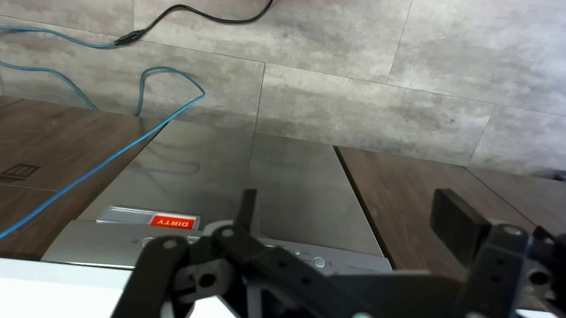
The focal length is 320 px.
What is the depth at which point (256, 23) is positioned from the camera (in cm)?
110.3

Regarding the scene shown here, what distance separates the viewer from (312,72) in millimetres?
1180

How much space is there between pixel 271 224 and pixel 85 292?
33.7cm

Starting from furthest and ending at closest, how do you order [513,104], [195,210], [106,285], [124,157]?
[513,104]
[124,157]
[195,210]
[106,285]

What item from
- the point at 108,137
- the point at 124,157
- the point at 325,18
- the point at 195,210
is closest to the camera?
the point at 195,210

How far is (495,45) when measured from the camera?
1152 mm

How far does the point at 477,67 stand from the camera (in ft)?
3.88

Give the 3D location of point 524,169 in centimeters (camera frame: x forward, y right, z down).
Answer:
(135.7, 100.1, 3.7)

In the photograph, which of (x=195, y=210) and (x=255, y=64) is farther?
(x=255, y=64)

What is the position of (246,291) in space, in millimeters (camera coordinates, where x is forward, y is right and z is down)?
(100, -12, 40)

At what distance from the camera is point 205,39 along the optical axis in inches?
44.25

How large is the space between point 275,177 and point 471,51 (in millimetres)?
866

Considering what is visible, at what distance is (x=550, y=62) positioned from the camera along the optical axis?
1.18m

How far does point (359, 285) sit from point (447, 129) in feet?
4.42

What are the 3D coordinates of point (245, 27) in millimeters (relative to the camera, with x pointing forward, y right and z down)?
(1109, -134, -457)

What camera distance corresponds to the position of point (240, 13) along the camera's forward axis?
1.09 m

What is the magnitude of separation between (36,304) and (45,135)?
1.979ft

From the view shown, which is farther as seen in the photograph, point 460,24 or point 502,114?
point 502,114

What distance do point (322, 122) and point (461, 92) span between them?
529 mm

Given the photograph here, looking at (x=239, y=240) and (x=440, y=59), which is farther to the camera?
(x=440, y=59)

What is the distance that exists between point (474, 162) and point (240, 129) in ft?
3.18

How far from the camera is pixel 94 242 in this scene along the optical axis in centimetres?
53.1

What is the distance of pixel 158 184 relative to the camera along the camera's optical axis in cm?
73.4
